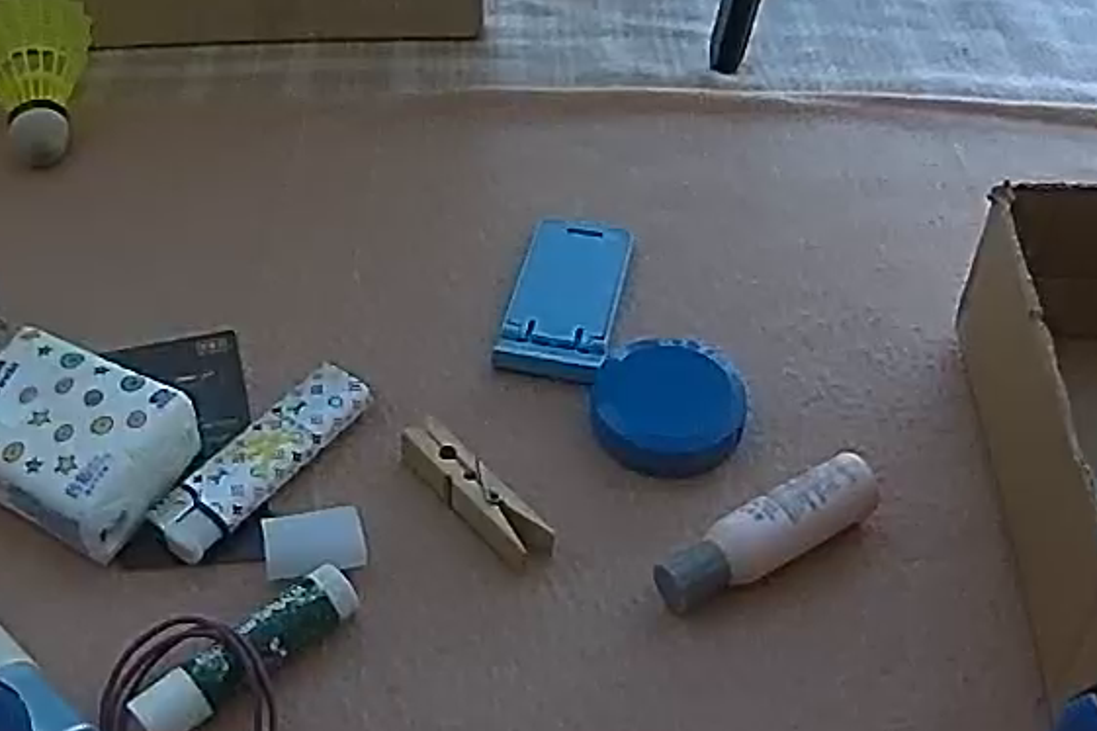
Operator: After turning this image a quarter turn clockwise, is the blue lid at x=667, y=401 below or above the wooden clothespin at x=483, y=499?
A: below B: above
Robot: A
Operator: Suppose a detector swapped the horizontal pixel positions of the wooden clothespin at x=483, y=499 and the blue lid at x=667, y=401, with x growing rightward. Would the x-value it gives the blue lid at x=667, y=401 be too small or too large?
A: too large B: too small
Robot: B
